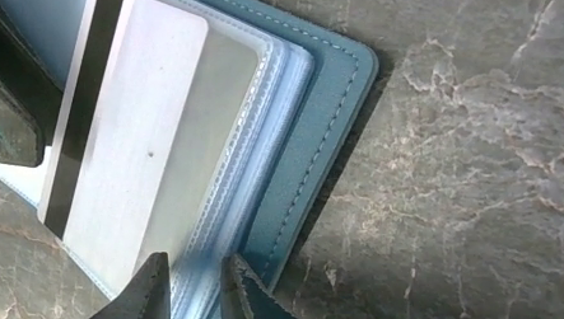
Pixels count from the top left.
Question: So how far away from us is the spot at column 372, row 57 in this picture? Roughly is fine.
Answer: About 5 in

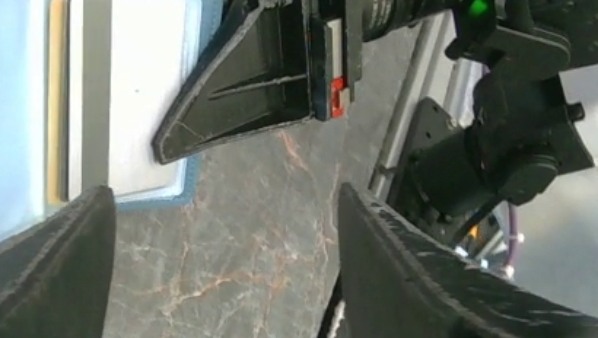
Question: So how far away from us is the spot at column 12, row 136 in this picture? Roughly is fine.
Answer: About 9 in

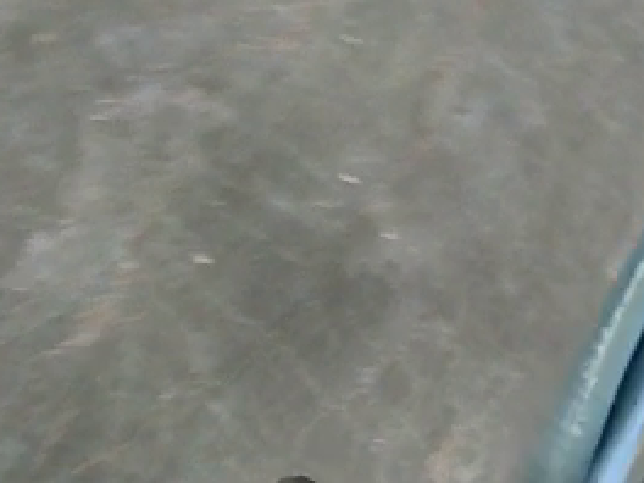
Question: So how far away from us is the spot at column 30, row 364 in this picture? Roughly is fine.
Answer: About 11 in

